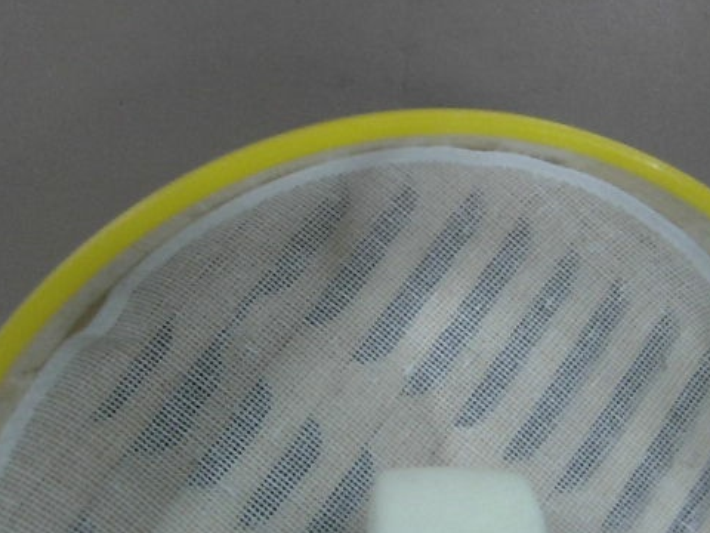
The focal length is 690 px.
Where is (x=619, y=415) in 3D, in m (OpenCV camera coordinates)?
(0.070, 0.040, 0.181)

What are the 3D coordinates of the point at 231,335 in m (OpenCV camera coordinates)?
(-0.031, 0.017, 0.175)

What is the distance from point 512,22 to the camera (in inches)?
8.44

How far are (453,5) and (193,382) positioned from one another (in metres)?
0.138

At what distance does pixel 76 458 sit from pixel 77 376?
0.74 inches

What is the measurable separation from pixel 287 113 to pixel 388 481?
0.419 feet

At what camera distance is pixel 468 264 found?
0.180 m

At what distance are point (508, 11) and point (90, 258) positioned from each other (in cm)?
14.9

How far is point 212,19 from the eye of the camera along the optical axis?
0.683ft

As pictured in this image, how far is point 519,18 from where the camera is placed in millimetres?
215

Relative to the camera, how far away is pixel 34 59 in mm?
204

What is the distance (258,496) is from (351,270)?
60 millimetres

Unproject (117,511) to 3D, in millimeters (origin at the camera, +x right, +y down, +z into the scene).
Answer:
(-56, 58, 169)

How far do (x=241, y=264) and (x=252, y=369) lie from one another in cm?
2.6

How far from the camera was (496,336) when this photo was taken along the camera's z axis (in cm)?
18.0

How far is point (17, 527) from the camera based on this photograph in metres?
0.158

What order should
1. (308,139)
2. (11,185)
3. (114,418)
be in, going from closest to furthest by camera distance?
(308,139), (114,418), (11,185)

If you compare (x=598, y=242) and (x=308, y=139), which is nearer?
(x=308, y=139)

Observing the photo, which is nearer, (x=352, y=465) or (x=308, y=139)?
(x=308, y=139)

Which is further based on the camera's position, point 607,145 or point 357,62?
point 357,62

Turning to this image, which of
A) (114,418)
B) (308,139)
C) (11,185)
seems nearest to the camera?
(308,139)

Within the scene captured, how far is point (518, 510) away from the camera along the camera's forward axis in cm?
10.8

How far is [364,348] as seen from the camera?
177 mm
